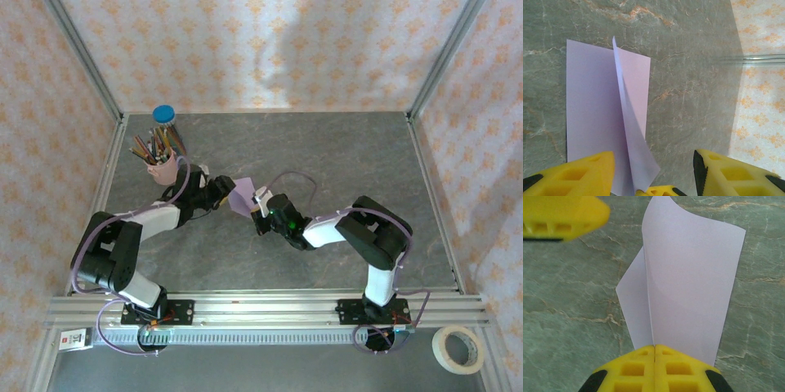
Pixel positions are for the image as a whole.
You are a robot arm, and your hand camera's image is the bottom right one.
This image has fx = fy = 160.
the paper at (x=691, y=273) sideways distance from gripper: Right: 3.2 centimetres.
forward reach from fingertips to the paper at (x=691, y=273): 6.9 centimetres.
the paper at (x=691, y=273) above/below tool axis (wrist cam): Up: 2.4 centimetres.
